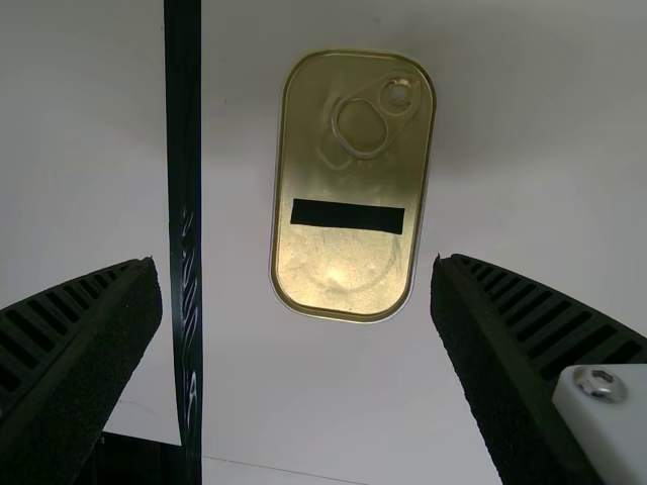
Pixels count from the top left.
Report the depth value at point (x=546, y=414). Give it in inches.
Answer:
Roughly 2.4 in.
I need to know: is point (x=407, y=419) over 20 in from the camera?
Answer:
No.
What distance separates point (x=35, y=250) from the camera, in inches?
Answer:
Roughly 8.9 in.
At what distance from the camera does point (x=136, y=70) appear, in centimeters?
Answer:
Roughly 19.6 cm.
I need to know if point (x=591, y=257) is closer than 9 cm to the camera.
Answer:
No.
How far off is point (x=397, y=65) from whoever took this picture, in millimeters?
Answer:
Roughly 138 mm.
